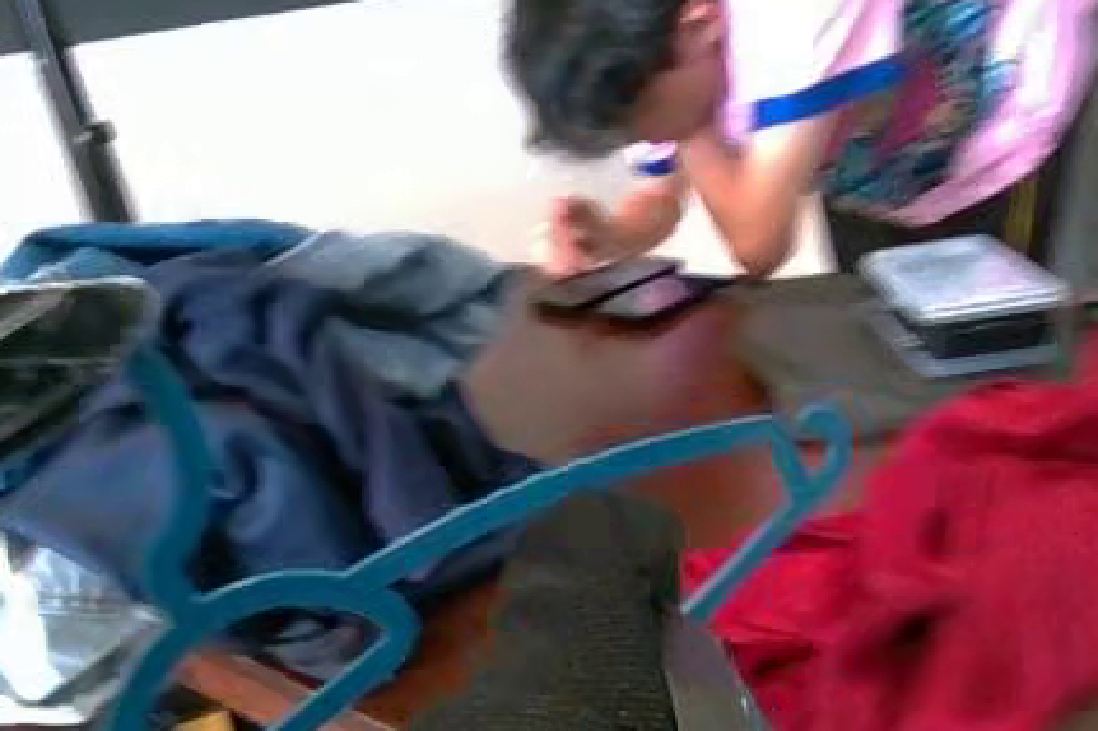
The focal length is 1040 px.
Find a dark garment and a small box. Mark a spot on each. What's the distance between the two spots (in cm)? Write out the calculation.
Dark garment: pixel (332, 467), depth ≈ 48.2 cm
Small box: pixel (966, 309), depth ≈ 65.7 cm
Difference across the image ≈ 38.4 cm
Depth difference = 65.7 - 48.2 = 17.5 cm
Straight-line distance = √(difference across the image² + depth difference²) = √(38.4² + 17.5²) = 42.2 cm
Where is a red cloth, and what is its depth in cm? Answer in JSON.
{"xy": [1045, 520], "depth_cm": 46.2}
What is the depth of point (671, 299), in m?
0.98
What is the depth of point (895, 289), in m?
0.70
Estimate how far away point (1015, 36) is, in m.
1.07
